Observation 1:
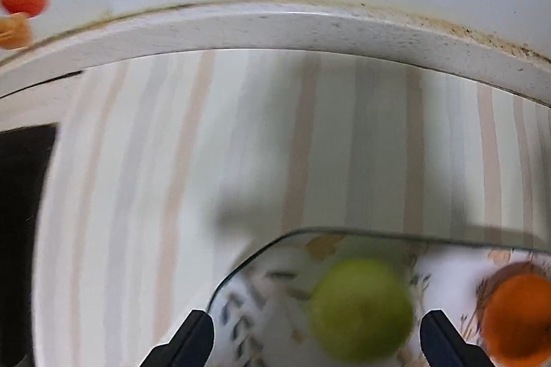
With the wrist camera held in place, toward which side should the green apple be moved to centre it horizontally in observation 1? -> left
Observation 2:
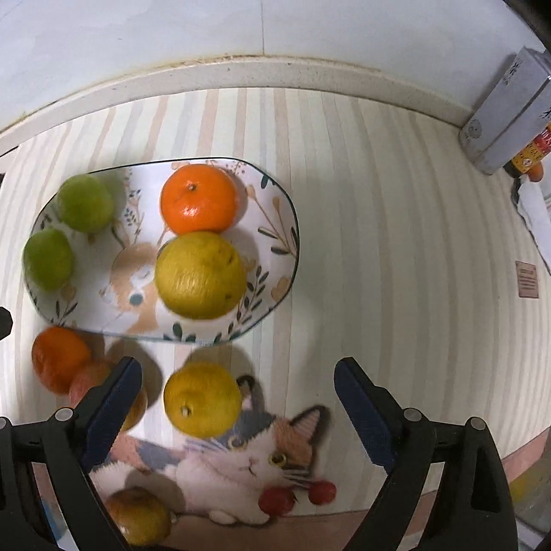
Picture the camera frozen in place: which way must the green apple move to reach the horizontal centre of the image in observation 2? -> right
